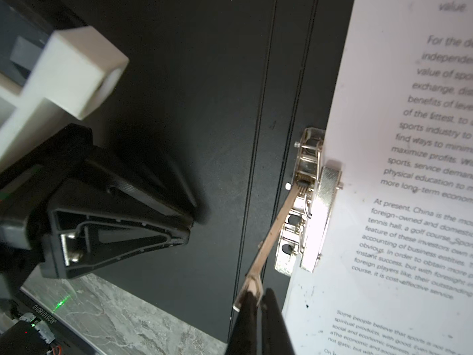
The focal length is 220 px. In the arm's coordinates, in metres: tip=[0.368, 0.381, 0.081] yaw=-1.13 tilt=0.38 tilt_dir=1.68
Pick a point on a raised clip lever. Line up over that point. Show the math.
Raised clip lever: at (273, 235)
Spot straight below the gripper: (285, 228)
Gap right in the picture ≈ -0.001 m
Gap up in the picture ≈ 0.012 m (measured in the arm's xy plane; from this camera angle, the point appears below the landing spot)
Picture right, in the arm's axes = (cos(yaw), sin(yaw)) = (cos(-1.13), sin(-1.13)) = (0.427, -0.904)
Picture up, in the arm's axes = (-sin(yaw), cos(yaw)) = (0.904, 0.427)
Move = gap right · picture right + gap up · picture up = -0.001 · (0.427, -0.904) + 0.012 · (0.904, 0.427) = (0.010, 0.006) m
New position = tip + move = (0.368, 0.381) + (0.010, 0.006) = (0.378, 0.387) m
Distance to move = √(0.010² + 0.006²) = 0.012 m
Lined up to begin with (within 0.02 m)? 0.012 < 0.02, so yes
